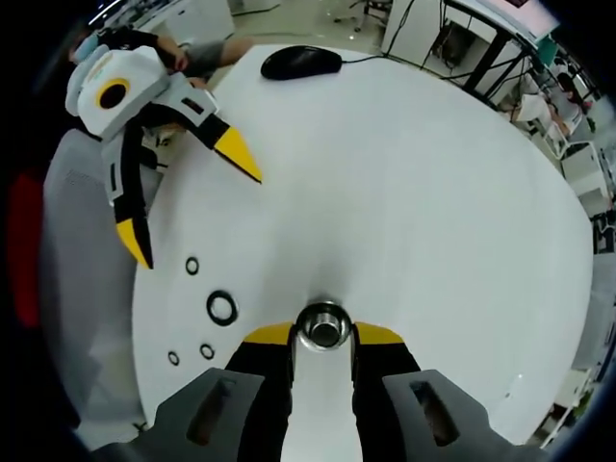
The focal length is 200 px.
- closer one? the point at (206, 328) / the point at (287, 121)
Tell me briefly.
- Closer: the point at (206, 328)
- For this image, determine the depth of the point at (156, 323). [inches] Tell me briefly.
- That's 6.6 inches.
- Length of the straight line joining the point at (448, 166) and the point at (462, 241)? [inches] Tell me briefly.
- That's roughly 3.4 inches.
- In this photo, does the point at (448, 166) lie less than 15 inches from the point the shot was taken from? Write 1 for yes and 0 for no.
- 1
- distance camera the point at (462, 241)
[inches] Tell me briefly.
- About 6.9 inches from the camera.
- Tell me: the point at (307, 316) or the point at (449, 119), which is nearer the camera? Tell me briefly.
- That would be the point at (307, 316).
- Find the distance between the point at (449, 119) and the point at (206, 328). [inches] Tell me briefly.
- I get 15.1 inches.
